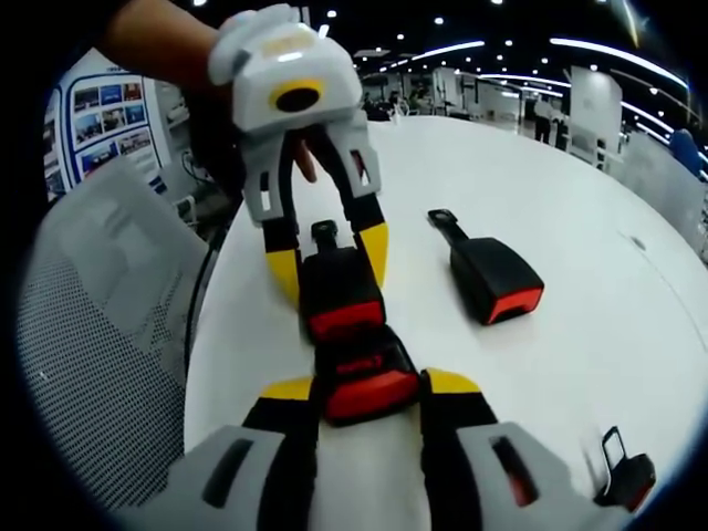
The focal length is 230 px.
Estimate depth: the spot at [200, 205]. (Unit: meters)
1.325 m
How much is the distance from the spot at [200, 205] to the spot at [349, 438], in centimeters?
177.2 cm
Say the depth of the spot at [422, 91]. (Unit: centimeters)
430.0 cm
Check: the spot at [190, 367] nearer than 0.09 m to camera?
No
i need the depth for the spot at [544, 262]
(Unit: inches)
7.0 in
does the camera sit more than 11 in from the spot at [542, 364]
No
